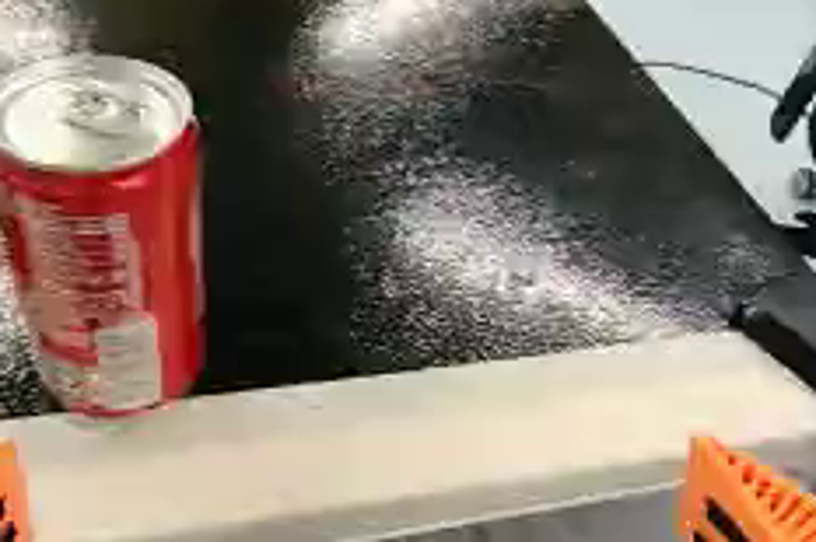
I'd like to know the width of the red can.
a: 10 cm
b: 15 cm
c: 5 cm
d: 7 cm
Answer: c
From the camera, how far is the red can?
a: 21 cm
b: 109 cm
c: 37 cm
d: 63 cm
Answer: a
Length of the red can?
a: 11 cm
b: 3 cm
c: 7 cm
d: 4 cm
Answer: a
